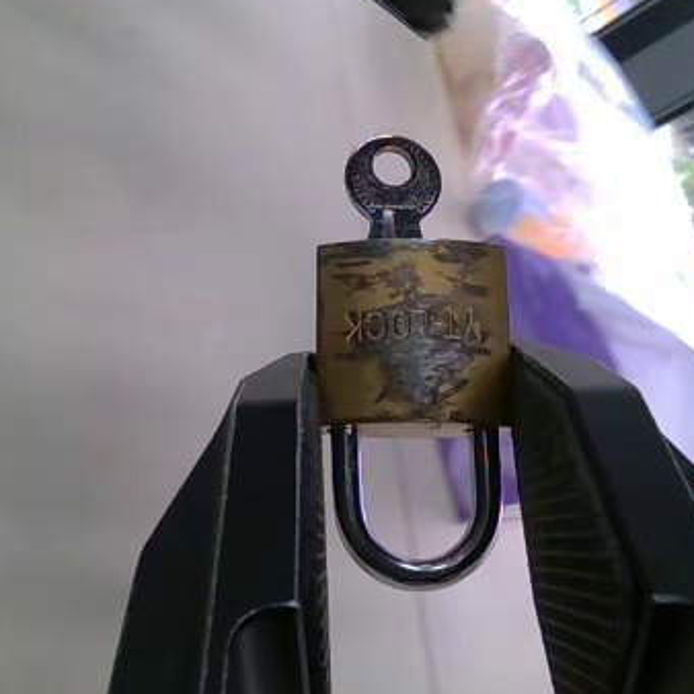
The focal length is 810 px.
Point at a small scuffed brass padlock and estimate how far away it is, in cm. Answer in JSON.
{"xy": [411, 306], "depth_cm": 10.0}
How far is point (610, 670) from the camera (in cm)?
6.5
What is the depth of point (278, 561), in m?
0.064
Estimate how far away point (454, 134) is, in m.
0.461
